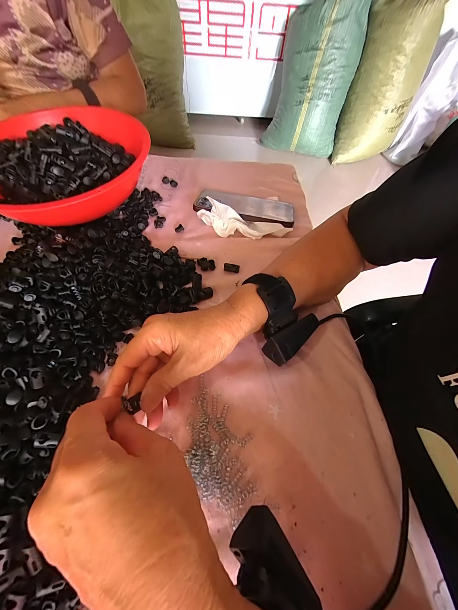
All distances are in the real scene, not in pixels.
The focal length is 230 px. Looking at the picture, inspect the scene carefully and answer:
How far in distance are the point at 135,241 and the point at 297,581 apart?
0.384 metres

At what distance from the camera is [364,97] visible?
4.028 feet

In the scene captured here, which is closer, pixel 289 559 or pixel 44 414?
pixel 289 559

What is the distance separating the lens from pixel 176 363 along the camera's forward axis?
0.206m

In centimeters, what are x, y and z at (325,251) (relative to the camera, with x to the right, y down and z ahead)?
(11.8, -6.5, 28.4)

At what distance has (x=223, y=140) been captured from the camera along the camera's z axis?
168.0 centimetres

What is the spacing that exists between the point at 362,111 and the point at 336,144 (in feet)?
0.582

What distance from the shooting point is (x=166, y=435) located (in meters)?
0.233

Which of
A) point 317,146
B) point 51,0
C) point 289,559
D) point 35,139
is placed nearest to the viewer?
point 289,559

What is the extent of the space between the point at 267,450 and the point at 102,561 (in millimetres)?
161

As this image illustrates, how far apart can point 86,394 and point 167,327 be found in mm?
116

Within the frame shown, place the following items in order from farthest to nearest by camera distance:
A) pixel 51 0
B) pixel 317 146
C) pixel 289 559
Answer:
pixel 317 146 > pixel 51 0 > pixel 289 559

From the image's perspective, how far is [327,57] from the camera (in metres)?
1.137

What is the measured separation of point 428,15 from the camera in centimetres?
96.7

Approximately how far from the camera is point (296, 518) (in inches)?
8.14

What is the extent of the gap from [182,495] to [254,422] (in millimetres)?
128

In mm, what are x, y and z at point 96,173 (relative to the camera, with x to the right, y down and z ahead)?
(-179, -178, 315)

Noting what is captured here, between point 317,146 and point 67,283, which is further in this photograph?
point 317,146

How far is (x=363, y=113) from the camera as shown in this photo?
4.101 feet

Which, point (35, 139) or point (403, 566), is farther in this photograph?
point (35, 139)

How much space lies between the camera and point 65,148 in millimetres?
314

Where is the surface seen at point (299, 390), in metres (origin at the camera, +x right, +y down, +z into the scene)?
(0.078, 0.095, 0.260)

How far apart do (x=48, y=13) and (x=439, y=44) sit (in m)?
1.798
